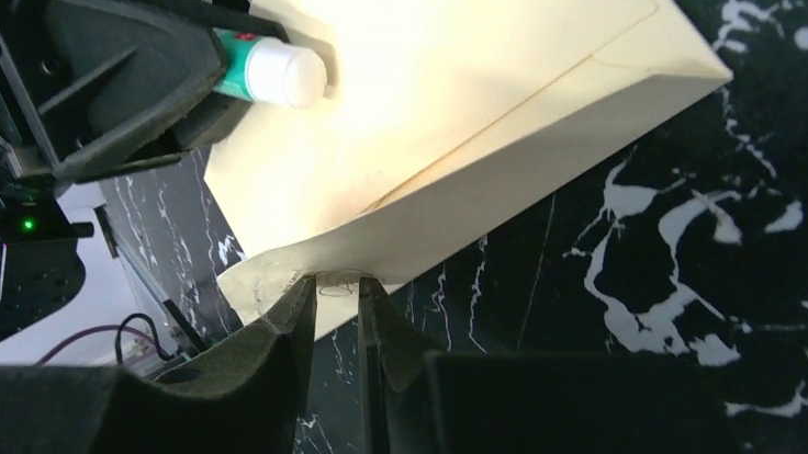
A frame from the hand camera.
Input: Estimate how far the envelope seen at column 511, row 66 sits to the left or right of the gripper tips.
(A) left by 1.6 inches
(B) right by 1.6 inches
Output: B
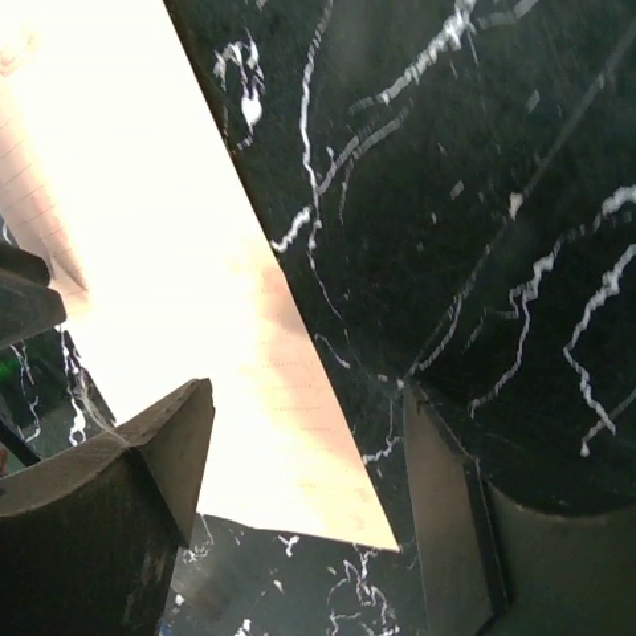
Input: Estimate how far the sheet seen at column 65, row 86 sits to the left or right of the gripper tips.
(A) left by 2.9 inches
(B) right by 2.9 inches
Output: A
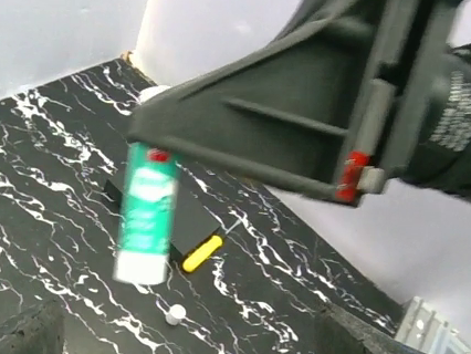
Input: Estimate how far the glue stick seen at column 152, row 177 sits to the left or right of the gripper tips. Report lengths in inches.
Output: left by 0.5 inches
